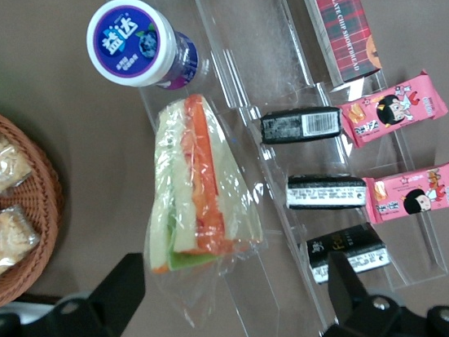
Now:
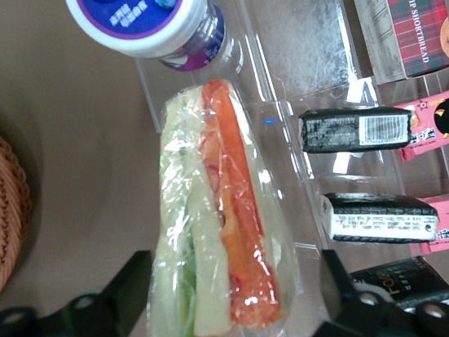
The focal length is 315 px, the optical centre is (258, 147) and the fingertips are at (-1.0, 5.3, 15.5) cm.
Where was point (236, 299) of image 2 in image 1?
[200, 232]
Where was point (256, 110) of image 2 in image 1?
[226, 114]
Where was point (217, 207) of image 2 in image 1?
[189, 179]
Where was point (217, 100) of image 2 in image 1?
[193, 110]
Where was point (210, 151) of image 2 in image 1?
[187, 144]
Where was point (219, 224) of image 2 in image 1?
[191, 190]
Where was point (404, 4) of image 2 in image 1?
[337, 27]
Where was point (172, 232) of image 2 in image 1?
[162, 197]
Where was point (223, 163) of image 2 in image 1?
[195, 152]
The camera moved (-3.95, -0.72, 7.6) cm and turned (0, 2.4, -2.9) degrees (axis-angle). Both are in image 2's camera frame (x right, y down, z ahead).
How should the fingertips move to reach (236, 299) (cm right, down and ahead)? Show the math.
Match in image 1: (200, 232)
Lens distortion: small
With the camera's turn undone = (200, 232) rotated by (0, -2.4, 2.9) degrees = (182, 229)
Shift in y = 229 - 299 = -70 px
Pixels from centre = 229 - 147 = 82 px
Depth = (focal length × move down - pixels from centre × move ahead) / shift = (315 × (-0.72) - 82 × 7.6) / (-70) = (-226.8 - 623.2) / (-70) = -850 / (-70) = 12.1 cm
Right of the camera = (x - centre x) × depth / focal length = (236 - 258) × 12.1 / 315 = -0.8 cm
Down from the camera = (y - centre y) × depth / focal length = (299 - 147) × 12.1 / 315 = 5.8 cm
From the fingertips = (right, down, depth) - fingertips = (-0.8, 5.8, 12.1) - (-1.0, 5.3, 15.5) = (0.2, 0.5, -3.4) cm
Between the fingers? maybe
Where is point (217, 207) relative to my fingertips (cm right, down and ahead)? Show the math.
Match in image 1: (189, 179)
Lens distortion: small
With the camera's turn undone = (189, 179) rotated by (0, -2.4, 2.9) degrees = (173, 175)
Shift in x = 173 - 217 = -44 px
Pixels from centre = 173 - 258 = -85 px
Depth = (focal length × move right - pixels from centre × move ahead) / shift = (315 × (-3.95) - (-85) × 7.6) / (-44) = (-1244.25 - (-646)) / (-44) = -598.25 / (-44) = 13.6 cm
Right of the camera = (x - centre x) × depth / focal length = (217 - 258) × 13.6 / 315 = -1.8 cm
Down from the camera = (y - centre y) × depth / focal length = (207 - 147) × 13.6 / 315 = 2.6 cm
From the fingertips = (right, down, depth) - fingertips = (-1.8, 2.6, 13.6) - (-1.0, 5.3, 15.5) = (-0.8, -2.7, -1.9) cm
Between the fingers? no
